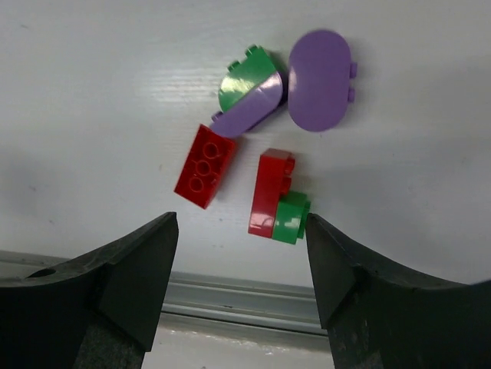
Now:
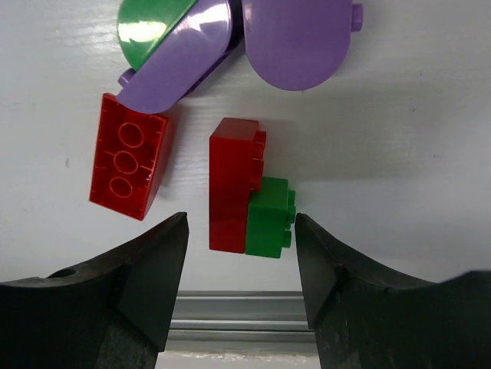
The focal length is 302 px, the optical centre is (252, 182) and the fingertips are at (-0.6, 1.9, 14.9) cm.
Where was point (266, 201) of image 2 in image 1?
[290, 202]
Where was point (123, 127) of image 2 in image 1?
[206, 145]
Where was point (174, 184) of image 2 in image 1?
[229, 188]
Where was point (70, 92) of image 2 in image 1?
[175, 123]
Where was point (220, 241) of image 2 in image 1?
[256, 227]
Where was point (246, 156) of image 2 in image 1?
[280, 170]
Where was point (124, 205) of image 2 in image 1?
[196, 197]
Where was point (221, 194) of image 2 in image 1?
[262, 192]
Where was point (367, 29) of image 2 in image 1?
[359, 103]
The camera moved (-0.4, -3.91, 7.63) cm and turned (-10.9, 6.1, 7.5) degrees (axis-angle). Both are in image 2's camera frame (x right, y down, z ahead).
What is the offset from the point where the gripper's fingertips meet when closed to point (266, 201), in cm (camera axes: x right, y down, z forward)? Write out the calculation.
Same point in image 1: (290, 202)
Lens distortion: small
Corrected for the turn = (290, 202) rotated by (10.9, -6.1, -7.5) degrees = (256, 141)
Parallax in y = 141 - 201 = -60 px
Pixels from centre = 141 - 182 = -41 px
Depth = (focal length * move down - pixels from centre * move ahead) / parallax = (302 * (-3.91) - (-41) * 7.63) / (-60) = (-1180.82 - (-312.83)) / (-60) = -867.99 / (-60) = 14.5 cm
Right of the camera = (x - centre x) * depth / focal length = (266 - 252) * 14.5 / 302 = 0.7 cm
Down from the camera = (y - centre y) * depth / focal length = (201 - 182) * 14.5 / 302 = 0.9 cm
Offset = (right, down, depth) - fingertips = (0.7, 0.9, 14.5) - (-0.6, 1.9, 14.9) = (1.3, -1.0, -0.4) cm
Between the fingers? maybe
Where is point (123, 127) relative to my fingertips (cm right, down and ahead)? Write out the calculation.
Same point in image 1: (206, 145)
Lens distortion: small
Corrected for the turn = (206, 145) rotated by (10.9, -6.1, -7.5) degrees = (161, 92)
Parallax in x = 161 - 123 = 38 px
Pixels from centre = 161 - 252 = -91 px
Depth = (focal length * move right - pixels from centre * move ahead) / parallax = (302 * (-0.4) - (-91) * 7.63) / 38 = (-120.8 - (-694.33)) / 38 = 573.53 / 38 = 15.1 cm
Right of the camera = (x - centre x) * depth / focal length = (123 - 252) * 15.1 / 302 = -6.4 cm
Down from the camera = (y - centre y) * depth / focal length = (127 - 182) * 15.1 / 302 = -2.8 cm
Offset = (right, down, depth) - fingertips = (-6.4, -2.8, 15.1) - (-0.6, 1.9, 14.9) = (-5.8, -4.7, 0.2) cm
Between the fingers? no
